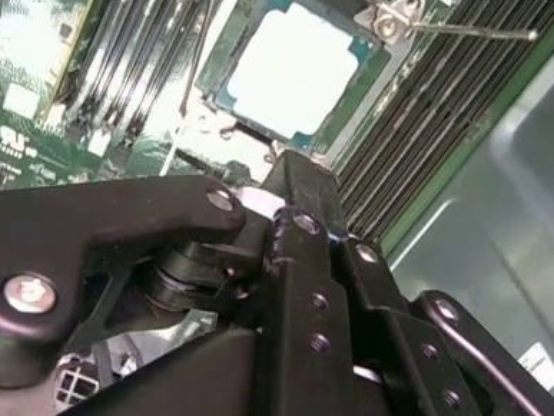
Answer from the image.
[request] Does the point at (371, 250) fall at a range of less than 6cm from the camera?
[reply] no
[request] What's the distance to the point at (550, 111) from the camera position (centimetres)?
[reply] 23.2cm
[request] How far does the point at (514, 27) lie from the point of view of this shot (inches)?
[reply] 9.2in
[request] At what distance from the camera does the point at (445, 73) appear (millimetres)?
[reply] 241mm
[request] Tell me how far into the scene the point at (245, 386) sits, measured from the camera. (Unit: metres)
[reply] 0.080m
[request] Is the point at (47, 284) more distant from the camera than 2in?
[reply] yes
